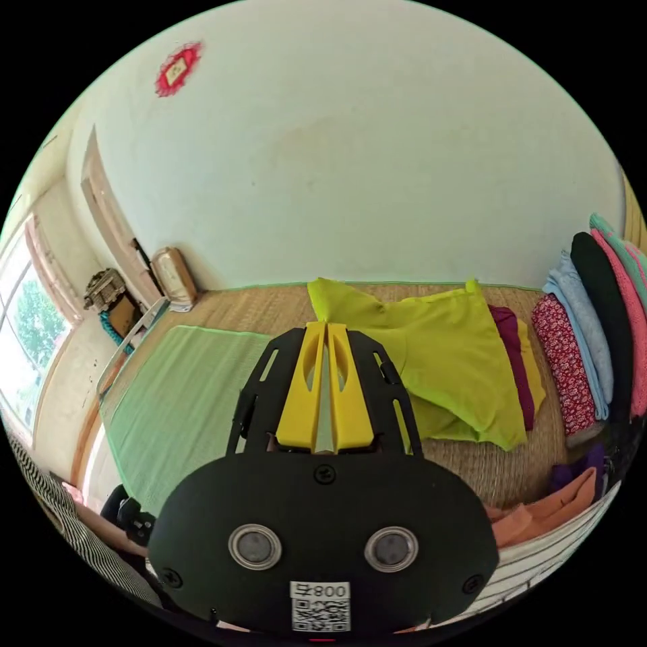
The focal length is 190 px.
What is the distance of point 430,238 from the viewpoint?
390 mm

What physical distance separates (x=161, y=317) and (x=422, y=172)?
4.403 feet

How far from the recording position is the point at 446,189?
0.962 ft

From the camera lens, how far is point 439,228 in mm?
363

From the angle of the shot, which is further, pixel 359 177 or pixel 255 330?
pixel 255 330

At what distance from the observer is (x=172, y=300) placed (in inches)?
33.96

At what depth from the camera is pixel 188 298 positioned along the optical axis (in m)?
0.768

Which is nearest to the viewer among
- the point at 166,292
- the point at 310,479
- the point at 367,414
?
the point at 310,479

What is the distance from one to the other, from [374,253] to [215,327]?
0.579 m

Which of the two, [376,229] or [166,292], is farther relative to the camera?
[166,292]

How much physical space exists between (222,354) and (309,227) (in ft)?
1.434

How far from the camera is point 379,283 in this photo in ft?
1.724

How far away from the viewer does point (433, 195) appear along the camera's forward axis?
0.314 metres

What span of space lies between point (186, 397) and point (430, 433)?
595mm

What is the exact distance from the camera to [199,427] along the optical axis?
1.183ft

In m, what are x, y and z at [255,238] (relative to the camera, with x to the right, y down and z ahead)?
(-0.228, -0.291, 0.540)

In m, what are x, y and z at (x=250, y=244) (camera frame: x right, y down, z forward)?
(-0.253, -0.282, 0.562)

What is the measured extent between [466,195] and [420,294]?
274 mm

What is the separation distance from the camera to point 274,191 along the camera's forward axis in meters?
0.410

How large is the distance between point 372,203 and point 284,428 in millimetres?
470

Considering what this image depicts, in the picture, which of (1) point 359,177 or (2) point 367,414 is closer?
(2) point 367,414

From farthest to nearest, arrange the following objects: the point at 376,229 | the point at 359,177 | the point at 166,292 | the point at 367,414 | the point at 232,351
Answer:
1. the point at 166,292
2. the point at 232,351
3. the point at 376,229
4. the point at 359,177
5. the point at 367,414

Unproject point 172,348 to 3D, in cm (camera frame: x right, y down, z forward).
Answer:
(-62.7, 7.9, 61.5)
